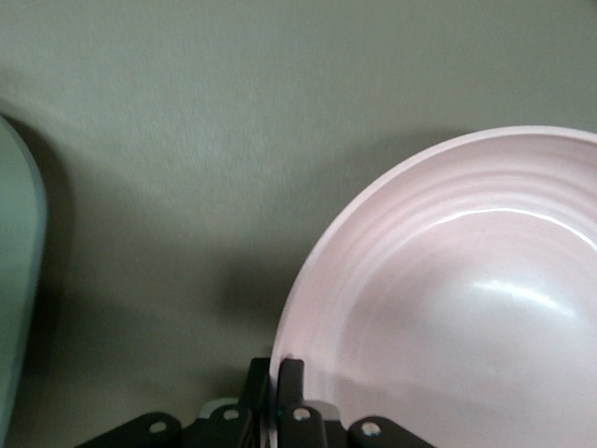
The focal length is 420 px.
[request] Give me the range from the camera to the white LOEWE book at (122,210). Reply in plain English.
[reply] I can't spot any white LOEWE book.
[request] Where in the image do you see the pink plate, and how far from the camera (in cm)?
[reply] (471,323), 16.7 cm
